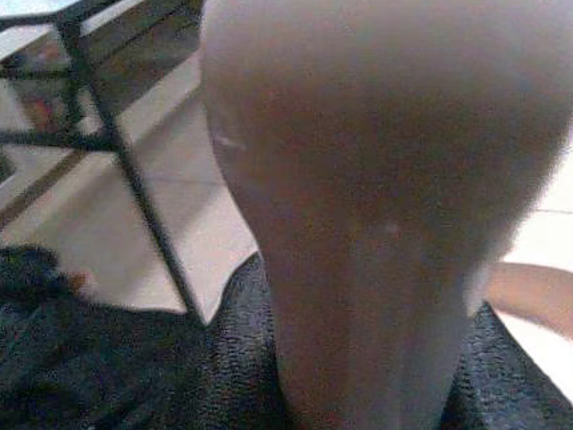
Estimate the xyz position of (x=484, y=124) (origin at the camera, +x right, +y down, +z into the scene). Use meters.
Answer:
(0.021, -0.009, 0.058)

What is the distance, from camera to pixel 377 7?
0.185 ft

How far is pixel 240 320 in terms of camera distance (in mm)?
69

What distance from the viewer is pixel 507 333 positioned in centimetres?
7.2

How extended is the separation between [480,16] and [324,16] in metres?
0.016

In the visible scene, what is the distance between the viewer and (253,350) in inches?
2.53

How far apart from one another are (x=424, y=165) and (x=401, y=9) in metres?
0.016

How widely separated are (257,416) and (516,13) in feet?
0.167

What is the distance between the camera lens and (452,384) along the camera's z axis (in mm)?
62

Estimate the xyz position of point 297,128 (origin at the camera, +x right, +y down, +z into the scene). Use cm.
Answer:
(0.1, -0.9, 6.0)

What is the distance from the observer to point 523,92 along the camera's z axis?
0.058 metres

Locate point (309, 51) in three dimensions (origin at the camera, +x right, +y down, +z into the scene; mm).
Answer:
(2, -17, 57)

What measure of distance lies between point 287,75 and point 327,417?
0.120 feet

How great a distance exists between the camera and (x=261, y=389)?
0.061 metres

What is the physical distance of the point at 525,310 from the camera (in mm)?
527

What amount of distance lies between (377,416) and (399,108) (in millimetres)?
32

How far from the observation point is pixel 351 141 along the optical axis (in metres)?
0.058
